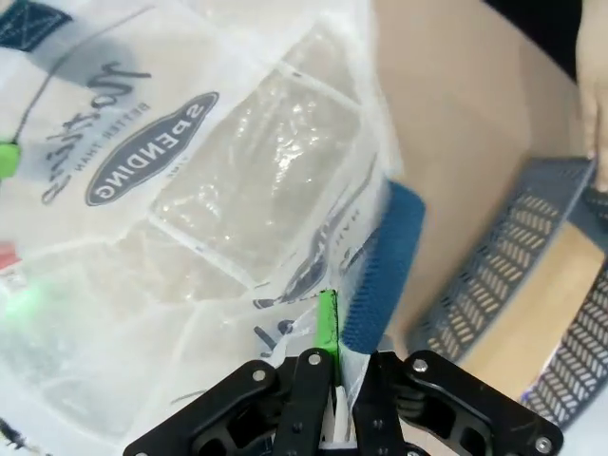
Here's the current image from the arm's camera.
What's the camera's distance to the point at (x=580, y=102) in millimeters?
About 311 mm.
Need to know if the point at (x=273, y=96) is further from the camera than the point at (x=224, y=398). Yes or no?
Yes.
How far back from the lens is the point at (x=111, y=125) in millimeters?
About 267 mm.
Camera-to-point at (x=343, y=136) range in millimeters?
About 323 mm.
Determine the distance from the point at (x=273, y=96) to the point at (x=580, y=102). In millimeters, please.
About 383 mm.
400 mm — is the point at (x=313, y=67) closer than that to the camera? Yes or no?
Yes.
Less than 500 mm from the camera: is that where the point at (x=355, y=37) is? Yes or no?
Yes.
